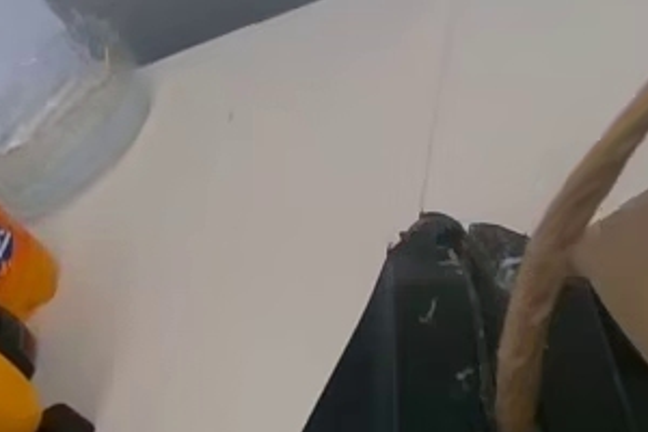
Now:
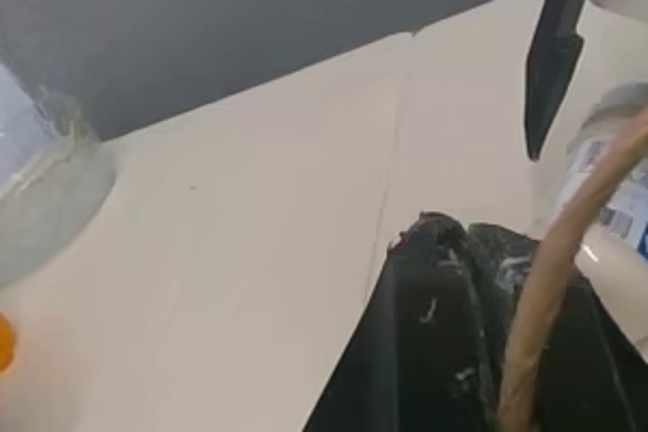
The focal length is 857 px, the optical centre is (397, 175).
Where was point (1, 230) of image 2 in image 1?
[38, 159]
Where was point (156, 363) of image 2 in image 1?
[201, 298]
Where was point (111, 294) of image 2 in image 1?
[152, 226]
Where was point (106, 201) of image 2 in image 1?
[144, 129]
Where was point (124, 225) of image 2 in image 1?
[162, 154]
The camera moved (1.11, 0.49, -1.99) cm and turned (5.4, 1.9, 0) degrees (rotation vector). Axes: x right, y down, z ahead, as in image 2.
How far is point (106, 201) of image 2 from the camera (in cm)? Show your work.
In image 1: (144, 129)
Lens distortion: small
Corrected for the turn = (144, 129) rotated by (-5.4, -1.9, 0) degrees = (113, 210)
Disparity in y = 210 - 201 = 9 px, too small to triangulate
Estimated depth ~ 63.8 cm
